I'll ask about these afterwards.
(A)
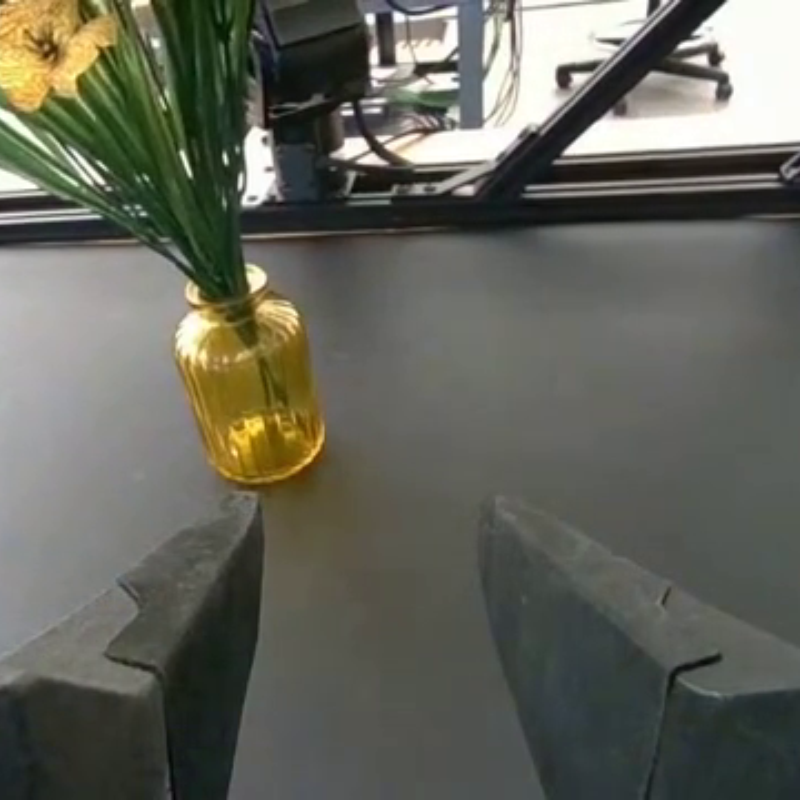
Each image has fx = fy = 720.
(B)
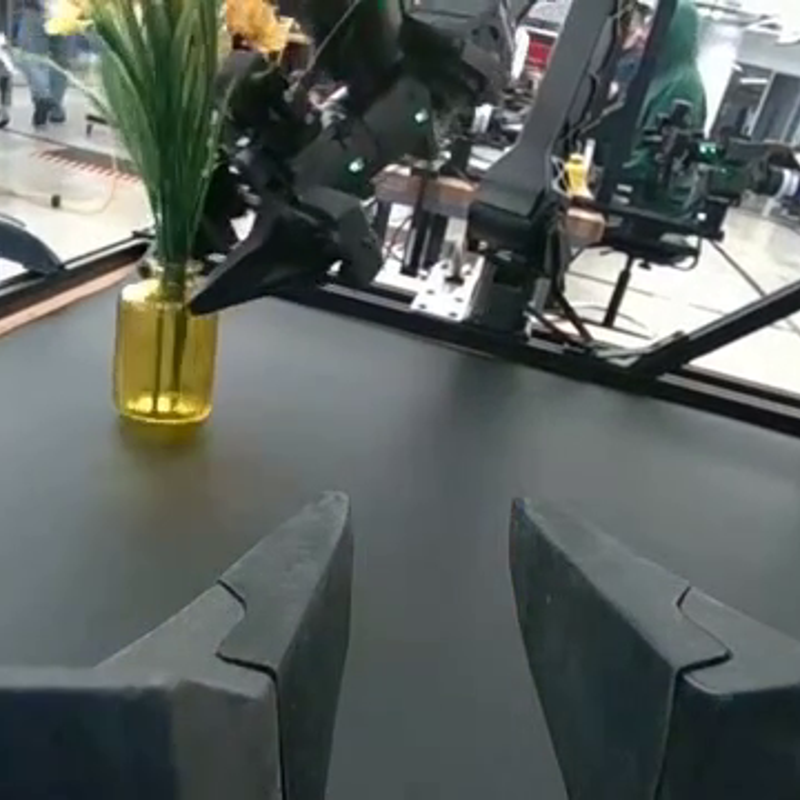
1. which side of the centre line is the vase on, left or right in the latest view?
Left
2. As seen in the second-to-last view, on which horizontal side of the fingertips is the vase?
Left
